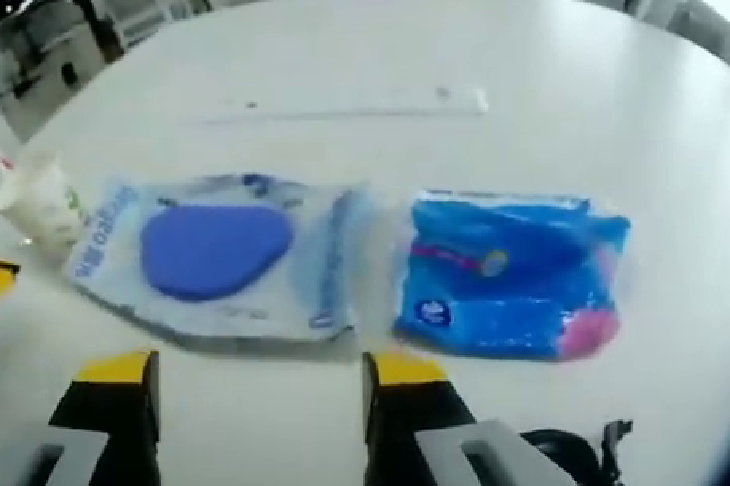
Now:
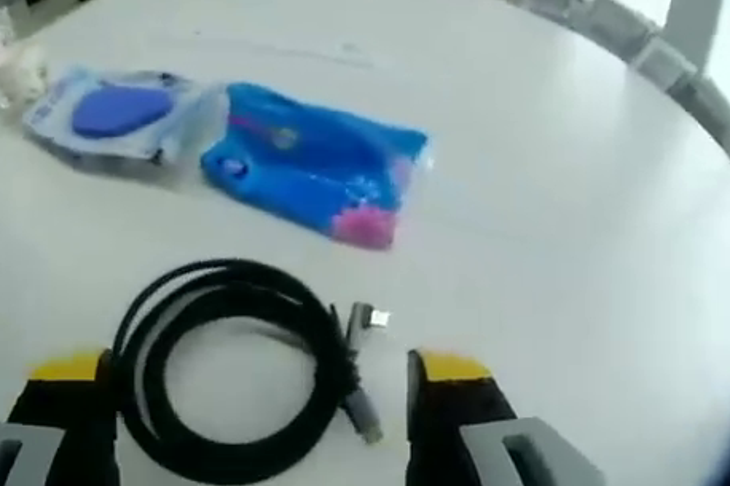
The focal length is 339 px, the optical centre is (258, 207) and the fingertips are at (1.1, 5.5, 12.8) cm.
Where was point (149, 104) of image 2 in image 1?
[260, 237]
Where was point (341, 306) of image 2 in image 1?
[593, 434]
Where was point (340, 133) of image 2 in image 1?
[548, 238]
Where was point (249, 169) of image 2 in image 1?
[451, 310]
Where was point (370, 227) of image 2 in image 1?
[593, 334]
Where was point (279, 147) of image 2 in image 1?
[487, 275]
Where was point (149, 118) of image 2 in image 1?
[270, 259]
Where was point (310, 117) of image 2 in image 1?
[513, 229]
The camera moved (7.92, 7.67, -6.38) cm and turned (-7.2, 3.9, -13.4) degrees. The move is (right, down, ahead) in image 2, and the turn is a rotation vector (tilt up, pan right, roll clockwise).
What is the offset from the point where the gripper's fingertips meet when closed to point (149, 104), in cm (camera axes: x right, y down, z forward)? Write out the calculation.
Match in image 1: (260, 237)
Lens distortion: too large to triangulate
Estimated depth ≈ 27.3 cm
Right of the camera ≈ -9.5 cm
Down from the camera ≈ -9.0 cm
Offset = (right, down, depth) - fingertips = (-9.5, -9.0, 27.3) - (1.1, 5.5, 12.8) = (-10.6, -14.5, 14.5) cm
Between the fingers? no
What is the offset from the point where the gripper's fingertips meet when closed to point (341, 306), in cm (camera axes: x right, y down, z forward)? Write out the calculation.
Match in image 1: (593, 434)
Lens distortion: too large to triangulate
Estimated depth ≈ 16.2 cm
Right of the camera ≈ 4.2 cm
Down from the camera ≈ 5.0 cm
Offset = (right, down, depth) - fingertips = (4.2, 5.0, 16.2) - (1.1, 5.5, 12.8) = (3.1, -0.5, 3.4) cm
Between the fingers? no
